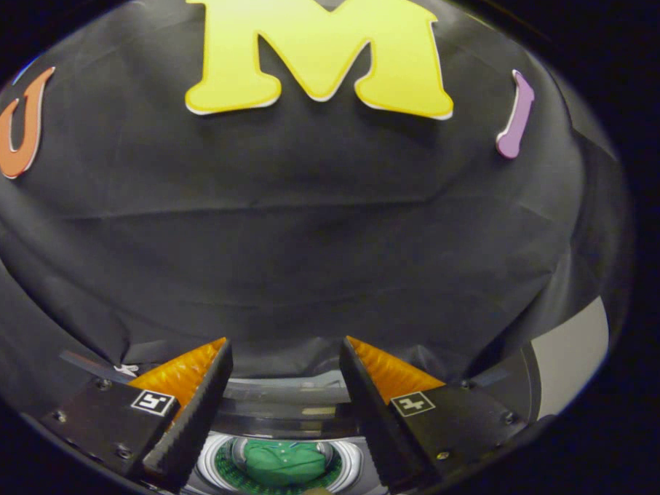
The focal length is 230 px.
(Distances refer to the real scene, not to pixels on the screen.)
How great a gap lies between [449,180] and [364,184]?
155 millimetres

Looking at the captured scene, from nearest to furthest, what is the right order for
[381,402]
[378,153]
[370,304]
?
[381,402], [378,153], [370,304]

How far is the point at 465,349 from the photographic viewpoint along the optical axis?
70.8 centimetres

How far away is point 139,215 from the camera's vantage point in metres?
0.277

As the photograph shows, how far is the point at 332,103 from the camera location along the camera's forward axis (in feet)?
0.741

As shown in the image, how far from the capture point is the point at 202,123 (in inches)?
8.28

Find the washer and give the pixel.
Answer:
(285, 411)

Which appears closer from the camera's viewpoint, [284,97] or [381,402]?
[381,402]

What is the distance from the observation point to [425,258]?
47.2 centimetres

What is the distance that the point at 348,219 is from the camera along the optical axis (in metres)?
0.365

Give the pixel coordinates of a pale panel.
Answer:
[569,354]

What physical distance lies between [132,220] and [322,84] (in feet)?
1.204

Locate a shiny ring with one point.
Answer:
[354,467]

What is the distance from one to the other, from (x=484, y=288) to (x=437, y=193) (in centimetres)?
48.2

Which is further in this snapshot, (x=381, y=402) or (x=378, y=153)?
(x=378, y=153)

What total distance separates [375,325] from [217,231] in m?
0.525

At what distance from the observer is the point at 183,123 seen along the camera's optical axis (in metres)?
0.202

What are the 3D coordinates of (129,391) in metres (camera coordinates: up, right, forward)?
(-0.069, -0.078, 0.048)

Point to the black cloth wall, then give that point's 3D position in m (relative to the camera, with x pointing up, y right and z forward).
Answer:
(285, 240), at (0.013, -0.071, 0.375)

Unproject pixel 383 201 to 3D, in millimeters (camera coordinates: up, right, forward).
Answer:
(81, 85, 350)

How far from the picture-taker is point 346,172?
0.991 ft
